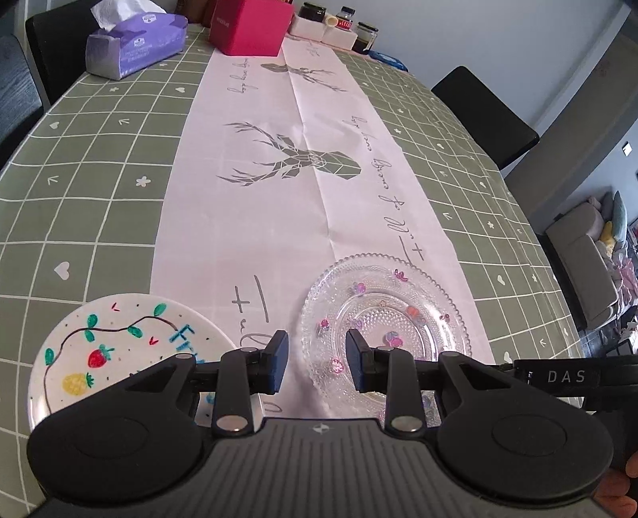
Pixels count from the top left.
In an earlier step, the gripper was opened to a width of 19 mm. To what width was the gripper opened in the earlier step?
The gripper was opened to a width of 19 mm.
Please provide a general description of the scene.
A long dining table extends away from a black gripper, with two decorated plates placed near the closest end. Several household items, including jars, stand at the far end. Dark chairs surround the table, and a sofa is visible in the background on the right.
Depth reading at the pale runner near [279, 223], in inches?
9.6
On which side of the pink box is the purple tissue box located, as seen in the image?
The purple tissue box is to the left of the pink box.
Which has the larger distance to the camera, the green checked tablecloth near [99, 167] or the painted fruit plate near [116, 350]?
green checked tablecloth
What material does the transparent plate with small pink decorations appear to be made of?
Clear glass or plastic
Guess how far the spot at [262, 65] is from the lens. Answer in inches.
17.0
